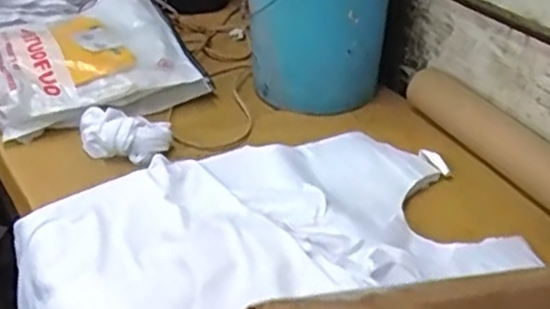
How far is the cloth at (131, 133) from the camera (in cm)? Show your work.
Edge pixels: (79, 128), (172, 144)
Physical span ~ 16.4 cm
Span in pixels = sqrt((172 - 79)**2 + (144 - 128)**2) = 94 px
Focal length ~ 650 px
Distance from the camera = focal length * physical span / span in pixels = 650 * 16.4 / 94 = 113.4 cm
